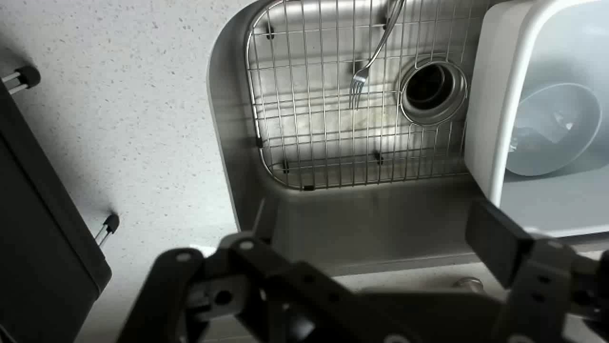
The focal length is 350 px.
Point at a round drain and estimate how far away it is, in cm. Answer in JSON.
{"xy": [432, 95], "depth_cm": 64.6}
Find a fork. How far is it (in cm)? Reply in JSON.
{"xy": [360, 76], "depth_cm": 60.7}
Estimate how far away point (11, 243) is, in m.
0.293
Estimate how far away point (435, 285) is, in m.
0.593
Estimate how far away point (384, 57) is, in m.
0.596
